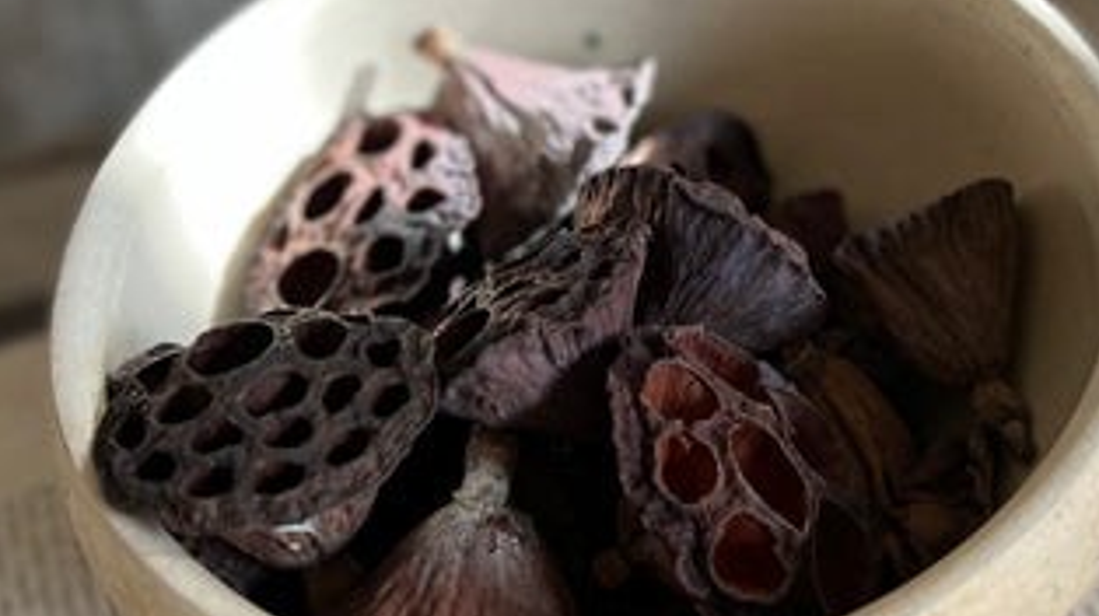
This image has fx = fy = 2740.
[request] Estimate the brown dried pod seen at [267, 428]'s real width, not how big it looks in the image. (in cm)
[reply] around 7.0 centimetres
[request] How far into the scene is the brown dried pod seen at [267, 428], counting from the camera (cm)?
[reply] around 55.3 centimetres
